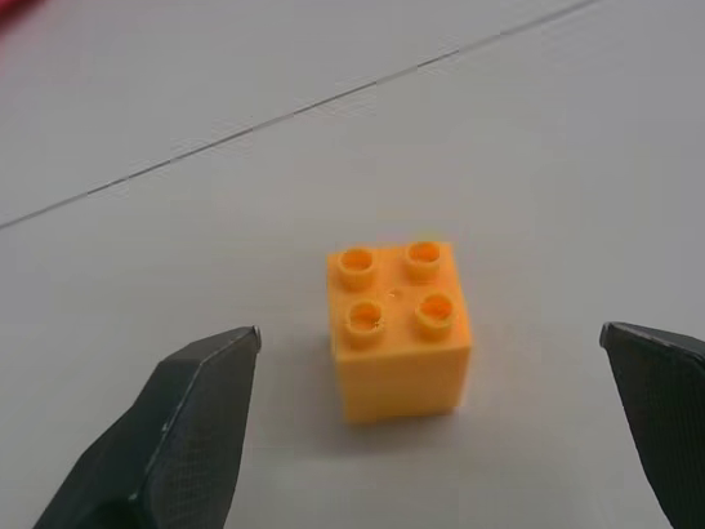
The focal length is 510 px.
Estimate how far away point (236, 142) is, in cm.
19.4
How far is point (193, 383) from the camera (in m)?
0.067
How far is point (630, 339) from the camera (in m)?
0.088
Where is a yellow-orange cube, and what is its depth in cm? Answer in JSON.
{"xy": [396, 330], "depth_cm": 10.5}
